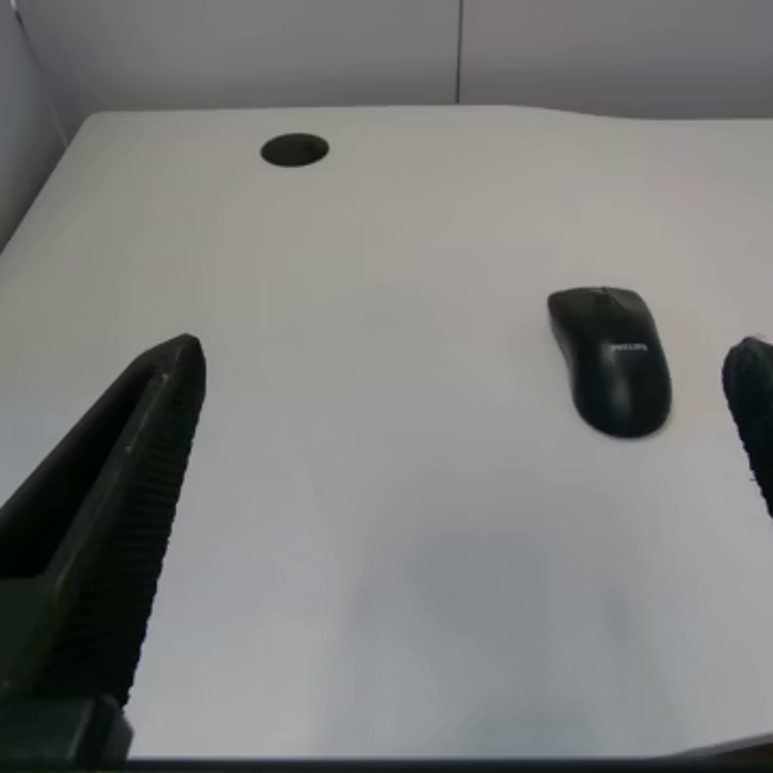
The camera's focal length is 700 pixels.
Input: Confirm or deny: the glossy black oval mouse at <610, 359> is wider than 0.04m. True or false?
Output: true
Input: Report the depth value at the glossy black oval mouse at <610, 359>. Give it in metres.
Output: 0.381
